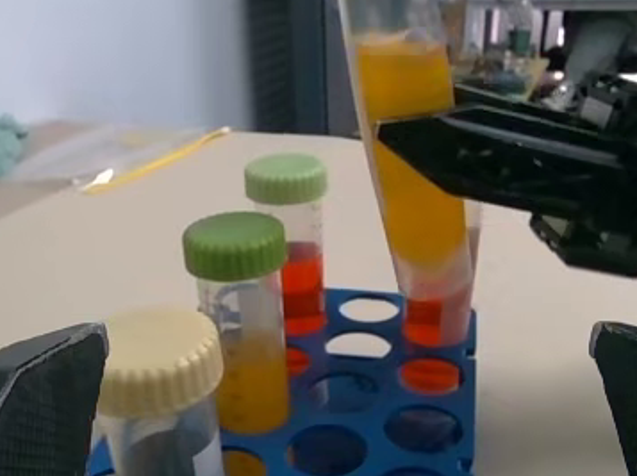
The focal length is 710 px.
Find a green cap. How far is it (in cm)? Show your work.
Location: (234, 246)
Endpoints: (184, 246), (286, 246)
Size in pixels = 286 - 184 = 102 px
Real size ≈ 3.2 cm
Depth = focal length × real size / size in pixels = 710 × 3.2 / 102 = 22.3 cm
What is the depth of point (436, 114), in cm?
20.9
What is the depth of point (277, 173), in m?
0.279
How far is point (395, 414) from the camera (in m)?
0.256
